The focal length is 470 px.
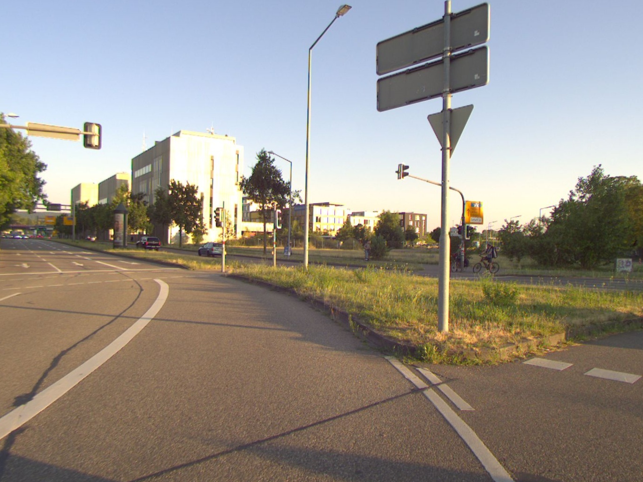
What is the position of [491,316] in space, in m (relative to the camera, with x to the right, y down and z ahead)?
(2.97, 1.27, 8.24)

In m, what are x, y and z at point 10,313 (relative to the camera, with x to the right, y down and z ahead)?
(-6.78, 1.51, 9.89)

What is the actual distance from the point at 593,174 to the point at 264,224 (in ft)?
101

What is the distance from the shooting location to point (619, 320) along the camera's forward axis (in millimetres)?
8994

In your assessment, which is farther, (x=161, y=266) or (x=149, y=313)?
(x=161, y=266)

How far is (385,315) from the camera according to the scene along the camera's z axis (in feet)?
26.8

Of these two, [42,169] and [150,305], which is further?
[42,169]

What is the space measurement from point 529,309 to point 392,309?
9.61 feet

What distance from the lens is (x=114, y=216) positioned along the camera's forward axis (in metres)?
51.1

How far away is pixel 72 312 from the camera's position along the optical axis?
10087 millimetres

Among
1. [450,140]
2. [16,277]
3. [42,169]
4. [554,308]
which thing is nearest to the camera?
[450,140]

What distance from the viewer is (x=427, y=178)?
28678 mm

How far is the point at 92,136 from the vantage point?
17867 millimetres

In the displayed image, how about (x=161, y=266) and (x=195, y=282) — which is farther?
(x=161, y=266)

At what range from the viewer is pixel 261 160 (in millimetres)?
50614

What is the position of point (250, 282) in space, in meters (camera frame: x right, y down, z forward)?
(-2.62, 1.47, 17.14)

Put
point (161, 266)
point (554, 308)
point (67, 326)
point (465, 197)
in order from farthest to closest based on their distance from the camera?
point (465, 197), point (161, 266), point (554, 308), point (67, 326)

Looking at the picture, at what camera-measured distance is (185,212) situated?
249 feet

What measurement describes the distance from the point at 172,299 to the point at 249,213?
41.3 meters

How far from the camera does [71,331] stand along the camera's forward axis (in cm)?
796

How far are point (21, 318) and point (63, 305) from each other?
1838mm

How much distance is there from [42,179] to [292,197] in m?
31.2

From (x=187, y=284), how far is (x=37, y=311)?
6.42 meters
